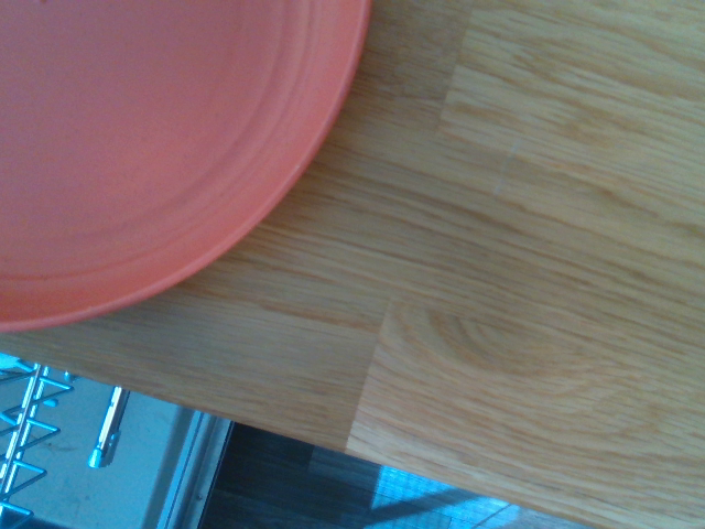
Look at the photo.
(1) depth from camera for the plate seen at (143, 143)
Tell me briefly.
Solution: Roughly 20.2 cm.
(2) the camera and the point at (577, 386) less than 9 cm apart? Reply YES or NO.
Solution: NO
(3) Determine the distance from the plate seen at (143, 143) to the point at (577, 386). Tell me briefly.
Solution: About 15.0 cm apart.
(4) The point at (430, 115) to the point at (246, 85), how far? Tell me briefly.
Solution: Somewhere around 5.7 cm.
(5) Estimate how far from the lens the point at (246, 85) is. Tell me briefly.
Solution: About 20.2 cm.
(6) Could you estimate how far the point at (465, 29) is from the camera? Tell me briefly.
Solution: About 20.7 cm from the camera.
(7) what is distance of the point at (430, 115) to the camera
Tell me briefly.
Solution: The camera is 20.6 cm from the point at (430, 115).
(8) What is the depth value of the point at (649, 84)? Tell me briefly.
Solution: About 20.6 cm from the camera.
